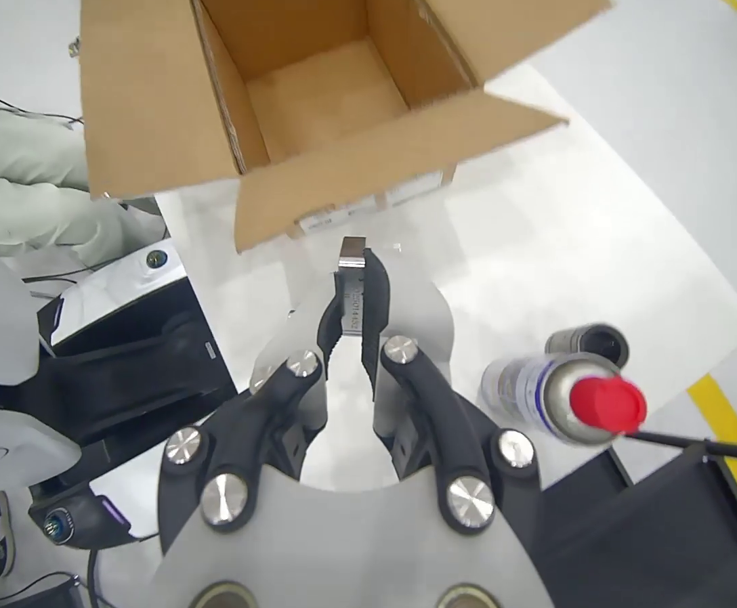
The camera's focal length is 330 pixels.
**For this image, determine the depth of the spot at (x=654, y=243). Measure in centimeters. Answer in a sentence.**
From the lens, the spot at (x=654, y=243) is about 40.2 centimeters away.

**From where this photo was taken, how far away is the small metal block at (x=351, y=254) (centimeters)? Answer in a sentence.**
The estimated depth of the small metal block at (x=351, y=254) from the camera is 12.3 centimeters.

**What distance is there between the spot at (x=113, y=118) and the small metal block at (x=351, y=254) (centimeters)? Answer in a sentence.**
Taking depth into account, the spot at (x=113, y=118) and the small metal block at (x=351, y=254) are 31.7 centimeters apart.

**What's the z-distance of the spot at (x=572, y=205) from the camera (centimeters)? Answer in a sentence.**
Measured from the camera, the spot at (x=572, y=205) is 41.8 centimeters away.

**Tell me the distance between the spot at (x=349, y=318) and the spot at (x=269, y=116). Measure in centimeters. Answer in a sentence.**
The spot at (x=349, y=318) and the spot at (x=269, y=116) are 46.6 centimeters apart.

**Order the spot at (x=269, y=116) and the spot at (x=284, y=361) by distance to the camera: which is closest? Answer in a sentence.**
When the spot at (x=269, y=116) and the spot at (x=284, y=361) are compared by distance to the camera, the closer is the spot at (x=284, y=361).

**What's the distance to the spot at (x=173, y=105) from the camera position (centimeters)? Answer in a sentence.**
The camera sees the spot at (x=173, y=105) at a depth of 28.8 centimeters.

